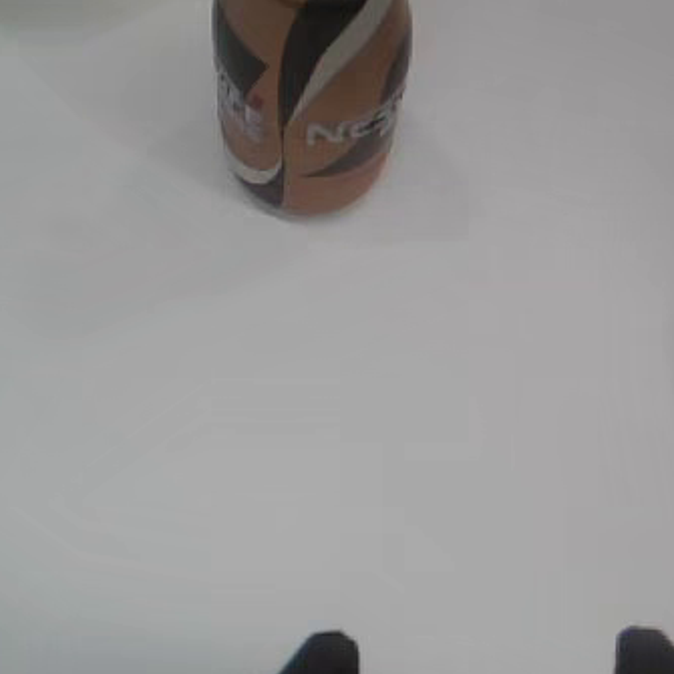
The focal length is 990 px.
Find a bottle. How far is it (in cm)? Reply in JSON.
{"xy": [310, 63], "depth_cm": 26.6}
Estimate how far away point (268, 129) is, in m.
0.29
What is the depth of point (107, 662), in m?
0.31
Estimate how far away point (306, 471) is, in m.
0.33
